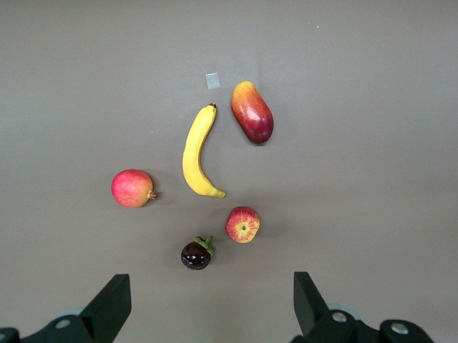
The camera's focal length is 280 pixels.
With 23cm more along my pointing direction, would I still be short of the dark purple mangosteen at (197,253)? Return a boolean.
true
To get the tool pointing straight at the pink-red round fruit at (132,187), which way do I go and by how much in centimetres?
left 17.6 / up 0.6
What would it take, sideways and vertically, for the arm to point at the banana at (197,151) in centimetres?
left 5.7 / up 7.3
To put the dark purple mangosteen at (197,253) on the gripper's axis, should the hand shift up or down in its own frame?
down
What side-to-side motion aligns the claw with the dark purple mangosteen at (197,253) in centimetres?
left 5.9
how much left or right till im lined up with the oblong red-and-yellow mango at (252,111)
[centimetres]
right 4.8
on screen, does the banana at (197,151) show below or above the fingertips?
above
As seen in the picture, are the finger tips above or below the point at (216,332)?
above
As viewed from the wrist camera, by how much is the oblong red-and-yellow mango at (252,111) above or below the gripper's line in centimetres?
up 14.7
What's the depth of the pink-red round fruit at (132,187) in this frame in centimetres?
52.1
